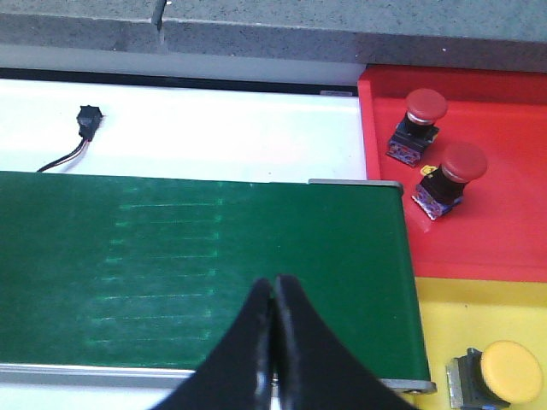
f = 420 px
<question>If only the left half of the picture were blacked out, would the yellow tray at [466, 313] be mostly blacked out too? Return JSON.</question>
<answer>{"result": "no"}</answer>
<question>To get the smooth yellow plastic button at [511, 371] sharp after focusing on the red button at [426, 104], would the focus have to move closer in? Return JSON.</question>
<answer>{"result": "yes"}</answer>
